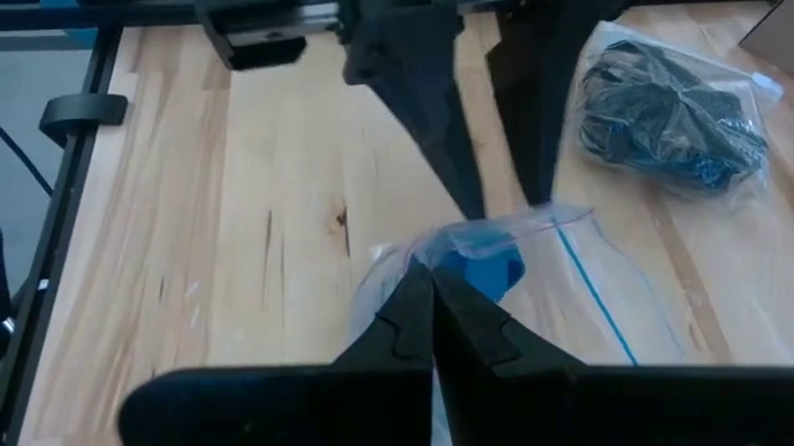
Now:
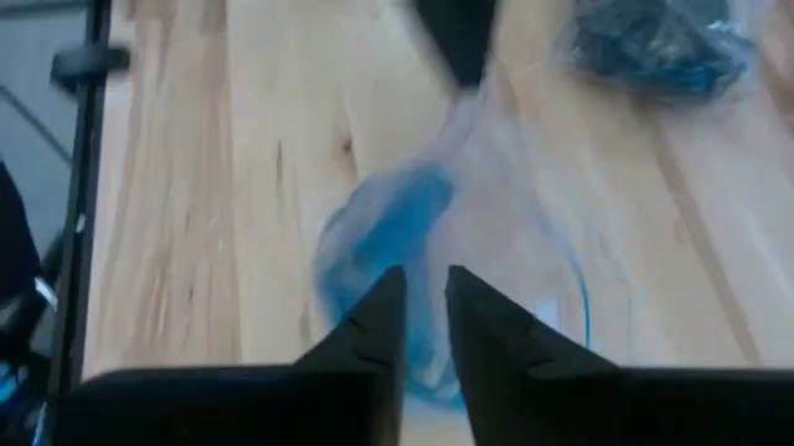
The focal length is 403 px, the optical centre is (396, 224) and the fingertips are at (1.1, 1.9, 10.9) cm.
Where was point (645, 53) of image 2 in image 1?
[655, 143]
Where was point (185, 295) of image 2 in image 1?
[147, 372]
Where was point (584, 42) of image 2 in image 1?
[593, 128]
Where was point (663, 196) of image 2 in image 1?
[675, 291]
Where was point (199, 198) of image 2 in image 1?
[177, 263]
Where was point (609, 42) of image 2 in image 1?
[619, 129]
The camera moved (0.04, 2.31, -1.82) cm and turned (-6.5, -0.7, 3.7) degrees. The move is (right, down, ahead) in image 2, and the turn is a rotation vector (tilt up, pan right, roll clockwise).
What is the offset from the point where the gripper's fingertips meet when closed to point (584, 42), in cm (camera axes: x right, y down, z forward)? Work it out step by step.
In image 1: (593, 128)
Lens distortion: small
With the camera's turn undone = (593, 128) rotated by (6.5, 0.7, -3.7) degrees = (598, 64)
Parallax in y = 64 - 42 = 22 px
Pixels from centre = 64 - 224 = -160 px
Depth = (focal length * move down - pixels from centre * move ahead) / parallax = (403 * 2.31 - (-160) * (-1.82)) / 22 = (930.93 - 291.2) / 22 = 639.73 / 22 = 29.1 cm
Right of the camera ~ 13.8 cm
Down from the camera ~ -13.3 cm
Offset = (right, down, depth) - fingertips = (13.8, -13.3, 29.1) - (1.1, 1.9, 10.9) = (12.7, -15.2, 18.2) cm
Would closing now pinch that exact spot? no
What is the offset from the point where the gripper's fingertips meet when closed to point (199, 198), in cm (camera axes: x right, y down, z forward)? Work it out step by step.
In image 1: (177, 263)
Lens distortion: small
With the camera's turn undone = (177, 263) rotated by (6.5, 0.7, -3.7) degrees = (186, 231)
Parallax in y = 231 - 198 = 33 px
Pixels from centre = 231 - 224 = 7 px
Depth = (focal length * move down - pixels from centre * move ahead) / parallax = (403 * 2.31 - 7 * (-1.82)) / 33 = (930.93 - (-12.74)) / 33 = 943.67 / 33 = 28.6 cm
Right of the camera = (x - centre x) * depth / focal length = (199 - 396) * 28.6 / 403 = -14.0 cm
Down from the camera = (y - centre y) * depth / focal length = (198 - 224) * 28.6 / 403 = -1.8 cm
Offset = (right, down, depth) - fingertips = (-14.0, -1.8, 28.6) - (1.1, 1.9, 10.9) = (-15.1, -3.7, 17.7) cm
Would closing now pinch that exact spot? no
